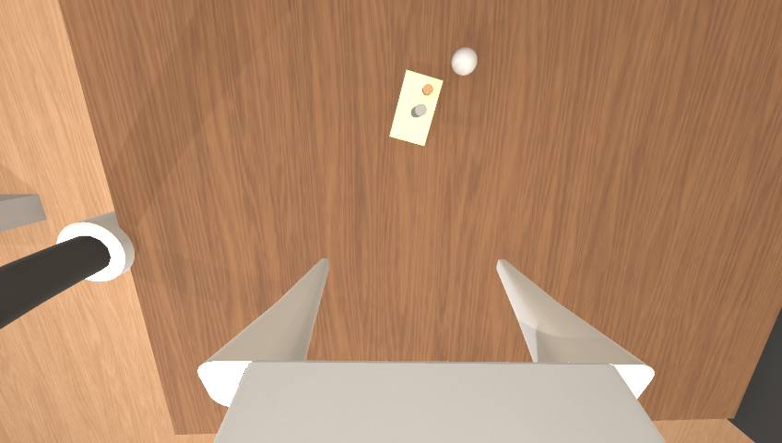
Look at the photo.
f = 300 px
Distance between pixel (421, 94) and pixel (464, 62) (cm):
6.1 centimetres
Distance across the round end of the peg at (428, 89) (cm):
1.2 centimetres
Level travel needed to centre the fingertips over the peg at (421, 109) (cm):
9.1 centimetres
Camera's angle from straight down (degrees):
17°
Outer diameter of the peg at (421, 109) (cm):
1.3 centimetres
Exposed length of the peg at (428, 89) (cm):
1.0 centimetres
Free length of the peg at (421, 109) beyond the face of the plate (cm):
5.2 centimetres
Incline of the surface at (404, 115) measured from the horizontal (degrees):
0°
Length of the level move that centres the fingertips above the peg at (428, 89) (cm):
12.0 centimetres
